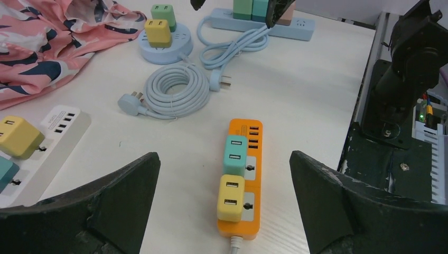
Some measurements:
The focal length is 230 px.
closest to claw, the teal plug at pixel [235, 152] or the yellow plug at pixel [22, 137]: The teal plug.
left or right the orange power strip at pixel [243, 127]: Right.
